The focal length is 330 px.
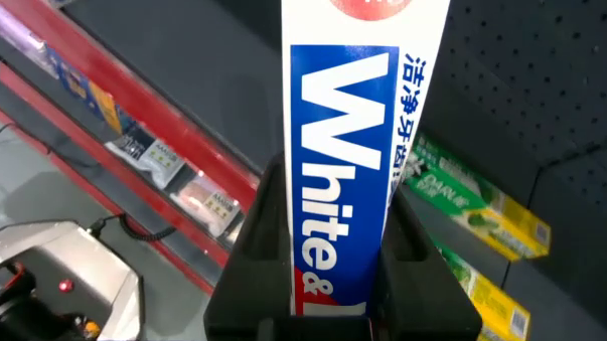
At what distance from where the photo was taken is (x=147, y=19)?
0.347 m

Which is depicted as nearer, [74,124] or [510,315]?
[510,315]

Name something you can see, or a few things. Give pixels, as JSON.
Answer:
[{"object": "box", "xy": [362, 143]}]

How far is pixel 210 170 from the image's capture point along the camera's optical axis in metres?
0.337

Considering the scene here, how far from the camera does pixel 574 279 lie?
421 millimetres

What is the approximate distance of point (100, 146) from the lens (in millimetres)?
685

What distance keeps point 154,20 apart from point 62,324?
85.7 cm

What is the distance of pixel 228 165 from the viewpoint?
0.323m

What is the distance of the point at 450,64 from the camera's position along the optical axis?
0.456 meters

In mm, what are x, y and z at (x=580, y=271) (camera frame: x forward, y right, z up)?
(430, 357, -130)

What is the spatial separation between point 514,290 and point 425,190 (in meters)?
0.160

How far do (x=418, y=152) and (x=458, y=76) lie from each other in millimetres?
191

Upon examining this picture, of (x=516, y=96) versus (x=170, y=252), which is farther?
(x=170, y=252)

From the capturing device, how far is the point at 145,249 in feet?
3.458

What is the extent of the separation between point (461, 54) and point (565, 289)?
322 mm

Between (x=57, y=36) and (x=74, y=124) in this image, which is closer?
(x=57, y=36)

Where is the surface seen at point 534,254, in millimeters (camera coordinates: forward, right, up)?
(369, 256, -94)

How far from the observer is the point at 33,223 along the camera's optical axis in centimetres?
84.5
